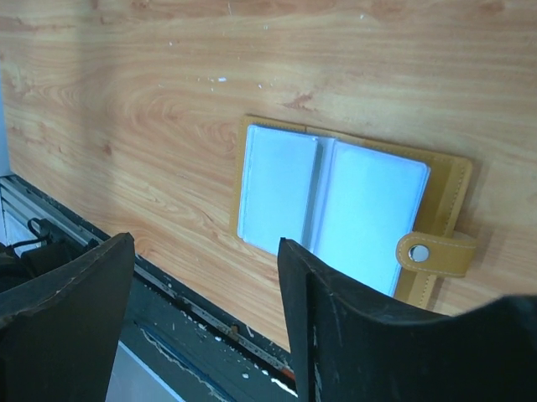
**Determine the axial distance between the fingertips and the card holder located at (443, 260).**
1.4 cm

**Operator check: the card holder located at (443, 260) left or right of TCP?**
Right

